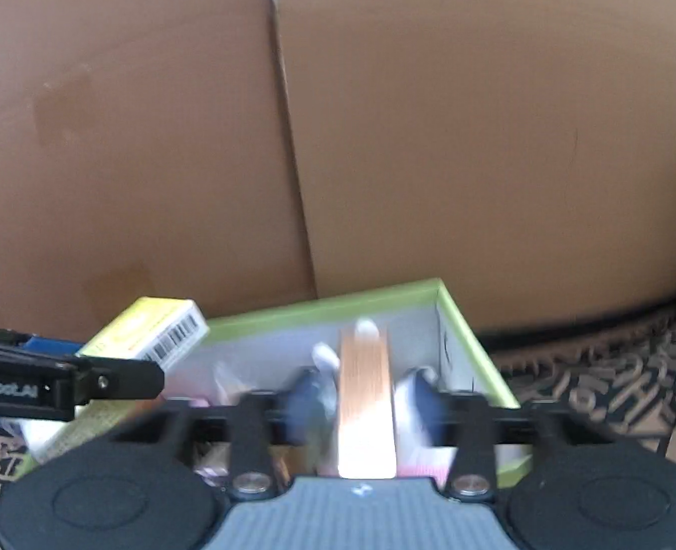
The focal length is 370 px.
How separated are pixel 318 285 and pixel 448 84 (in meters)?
0.177

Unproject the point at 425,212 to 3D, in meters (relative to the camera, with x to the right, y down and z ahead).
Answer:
(0.063, -0.046, 0.266)

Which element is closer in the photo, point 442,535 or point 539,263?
point 442,535

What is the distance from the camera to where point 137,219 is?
257 millimetres

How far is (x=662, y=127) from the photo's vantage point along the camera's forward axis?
23.3 centimetres

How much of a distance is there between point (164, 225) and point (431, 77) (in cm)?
22.1

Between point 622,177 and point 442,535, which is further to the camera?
point 622,177

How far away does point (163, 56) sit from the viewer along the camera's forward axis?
8.35 inches

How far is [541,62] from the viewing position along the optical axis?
219mm

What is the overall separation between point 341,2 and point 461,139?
129 mm

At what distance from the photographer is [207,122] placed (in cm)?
23.7

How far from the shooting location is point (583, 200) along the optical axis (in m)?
0.266

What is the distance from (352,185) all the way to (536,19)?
0.649 ft

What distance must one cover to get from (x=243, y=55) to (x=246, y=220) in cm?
12.0

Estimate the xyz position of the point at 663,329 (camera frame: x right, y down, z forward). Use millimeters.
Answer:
(354, 56, 290)

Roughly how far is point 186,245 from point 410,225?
17.0 cm

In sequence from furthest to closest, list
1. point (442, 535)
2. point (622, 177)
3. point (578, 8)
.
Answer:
point (622, 177) → point (578, 8) → point (442, 535)

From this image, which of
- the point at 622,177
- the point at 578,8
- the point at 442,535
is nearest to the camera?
the point at 442,535

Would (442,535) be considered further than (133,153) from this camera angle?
No

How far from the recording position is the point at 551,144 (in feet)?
0.805

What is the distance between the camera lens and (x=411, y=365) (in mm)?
285

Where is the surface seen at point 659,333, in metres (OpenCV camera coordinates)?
(0.341, 0.060, 0.285)

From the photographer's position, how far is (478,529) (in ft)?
0.143
